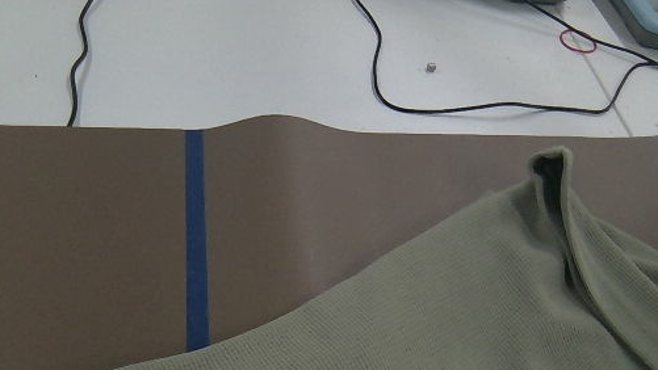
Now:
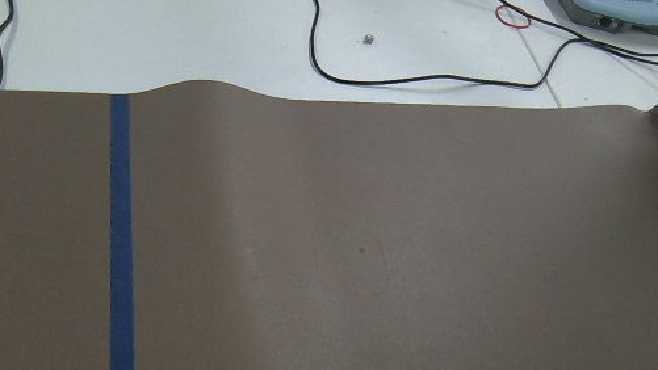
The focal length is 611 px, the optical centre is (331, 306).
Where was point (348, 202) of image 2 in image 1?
[421, 237]
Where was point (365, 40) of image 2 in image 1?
[427, 68]
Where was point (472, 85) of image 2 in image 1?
[537, 112]
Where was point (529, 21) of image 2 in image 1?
[595, 45]
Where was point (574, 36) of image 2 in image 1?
[642, 59]
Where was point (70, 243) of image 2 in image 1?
[147, 279]
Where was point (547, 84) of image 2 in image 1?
[615, 110]
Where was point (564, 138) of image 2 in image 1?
[642, 168]
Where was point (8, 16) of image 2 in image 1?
[82, 52]
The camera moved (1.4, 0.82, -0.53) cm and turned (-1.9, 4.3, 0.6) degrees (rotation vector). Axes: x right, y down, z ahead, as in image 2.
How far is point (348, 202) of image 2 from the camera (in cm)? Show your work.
Match in image 1: (421, 237)
Lens distortion: small
With the camera's turn undone = (421, 237) rotated by (1.9, -4.3, -0.6) degrees = (374, 216)
Shift in x = 374 − 348 = 26 px
Pixels from centre = 374 − 331 = 43 px
Depth = (focal length × move right − pixels from centre × move ahead) / shift = (611 × 1.4 − 43 × (-0.53)) / 26 = (855.4 − (-22.79)) / 26 = 878.19 / 26 = 33.8 cm
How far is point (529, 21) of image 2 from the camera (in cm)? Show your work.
Match in image 1: (595, 45)
Lens distortion: small
With the camera's turn undone = (595, 45) rotated by (1.9, -4.3, -0.6) degrees = (543, 26)
Shift in x = 543 − 529 = 14 px
Pixels from centre = 543 − 331 = 212 px
Depth = (focal length × move right − pixels from centre × move ahead) / shift = (611 × 1.4 − 212 × (-0.53)) / 14 = (855.4 − (-112.36)) / 14 = 967.76 / 14 = 69.1 cm
